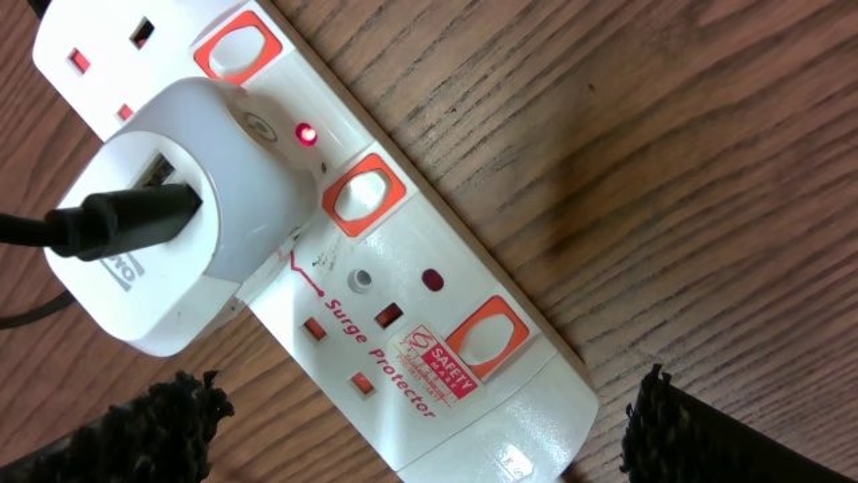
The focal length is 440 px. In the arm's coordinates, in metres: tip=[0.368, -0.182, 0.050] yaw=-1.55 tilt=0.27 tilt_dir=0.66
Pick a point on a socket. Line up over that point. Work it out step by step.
Socket: pixel (401, 309)
Going straight down, the gripper lands at: (443, 337)
Offset right in the image ~ -0.013 m
Offset up in the image ~ 0.007 m
Image right, in the arm's axes = (cos(yaw), sin(yaw)) = (cos(-1.55), sin(-1.55)) = (0.021, -1.000)
Image up, in the arm's axes = (-sin(yaw), cos(yaw)) = (1.000, 0.021)
Move = offset right * image right + offset up * image up = -0.013 * (0.021, -1.000) + 0.007 * (1.000, 0.021) = (0.007, 0.013) m
Goal = tip + move = (0.368, -0.182) + (0.007, 0.013) = (0.375, -0.169) m
Length of the move = sqrt(0.007**2 + 0.013**2) = 0.015 m
Lined up before moving (within 0.02 m)? 0.015 < 0.02, so yes
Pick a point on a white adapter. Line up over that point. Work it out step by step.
White adapter: pixel (188, 242)
Going straight down, the gripper lands at: (443, 337)
Offset right in the image ~ -0.052 m
Offset up in the image ~ 0.033 m
Image right, in the arm's axes = (cos(yaw), sin(yaw)) = (cos(-1.55), sin(-1.55)) = (0.021, -1.000)
Image up, in the arm's axes = (-sin(yaw), cos(yaw)) = (1.000, 0.021)
Move = offset right * image right + offset up * image up = -0.052 * (0.021, -1.000) + 0.033 * (1.000, 0.021) = (0.032, 0.053) m
Goal = tip + move = (0.368, -0.182) + (0.032, 0.053) = (0.400, -0.129) m
Length of the move = sqrt(0.032**2 + 0.053**2) = 0.062 m
Lined up before moving (within 0.02 m)? 0.062 >= 0.02, so no
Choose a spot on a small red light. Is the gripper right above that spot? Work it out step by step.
Small red light: pixel (307, 132)
Going straight down, the gripper lands at: (443, 337)
Offset right in the image ~ -0.040 m
Offset up in the image ~ 0.058 m
Image right, in the arm's axes = (cos(yaw), sin(yaw)) = (cos(-1.55), sin(-1.55)) = (0.021, -1.000)
Image up, in the arm's axes = (-sin(yaw), cos(yaw)) = (1.000, 0.021)
Move = offset right * image right + offset up * image up = -0.040 * (0.021, -1.000) + 0.058 * (1.000, 0.021) = (0.057, 0.041) m
Goal = tip + move = (0.368, -0.182) + (0.057, 0.041) = (0.425, -0.141) m
Length of the move = sqrt(0.057**2 + 0.041**2) = 0.070 m
Lined up (within 0.02 m)? 0.070 >= 0.02, so no
